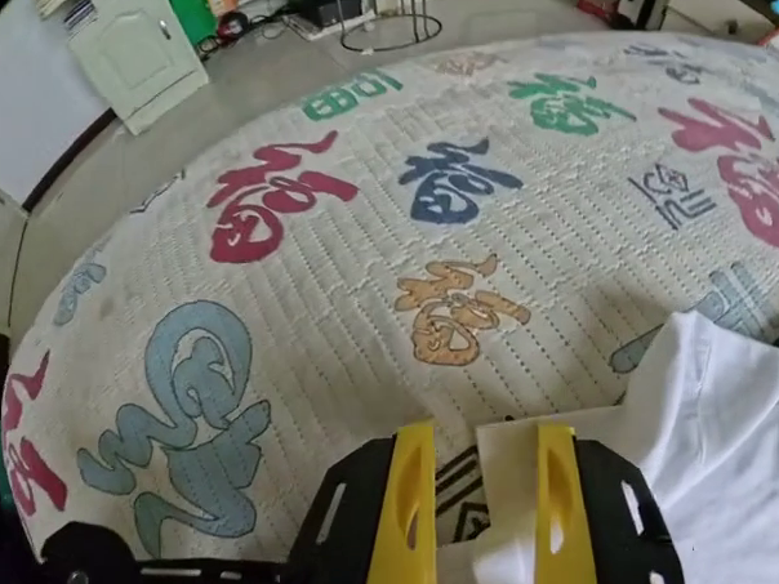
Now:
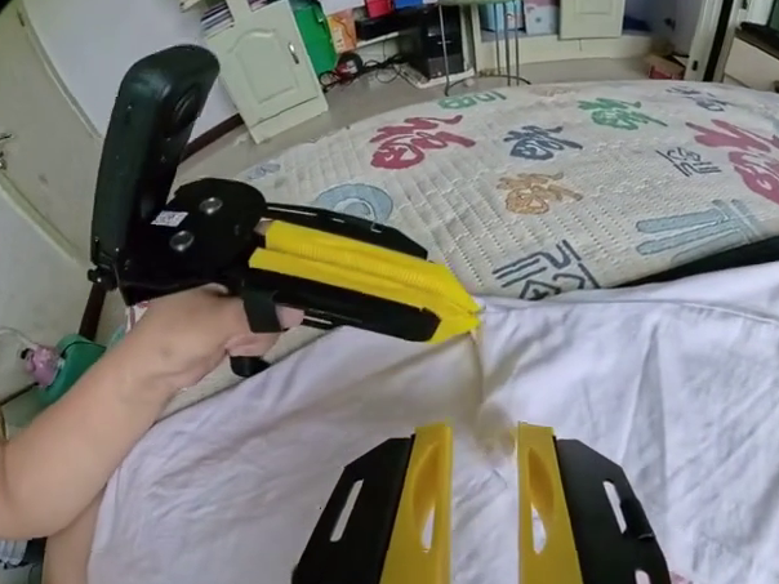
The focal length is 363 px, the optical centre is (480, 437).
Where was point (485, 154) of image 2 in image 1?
[373, 218]
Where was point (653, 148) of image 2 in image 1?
[623, 173]
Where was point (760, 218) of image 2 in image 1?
[765, 288]
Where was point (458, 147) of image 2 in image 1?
[332, 206]
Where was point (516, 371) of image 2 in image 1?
out of view
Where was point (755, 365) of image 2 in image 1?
out of view
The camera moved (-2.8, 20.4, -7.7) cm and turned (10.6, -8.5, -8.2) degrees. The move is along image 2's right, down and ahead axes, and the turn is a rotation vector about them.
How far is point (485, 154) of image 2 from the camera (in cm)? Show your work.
In image 1: (373, 218)
Lens distortion: too large to triangulate
Depth by eye ≈ 34.5 cm
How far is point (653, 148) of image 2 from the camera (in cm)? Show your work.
In image 1: (623, 173)
Lens distortion: too large to triangulate
Depth by eye ≈ 33.8 cm
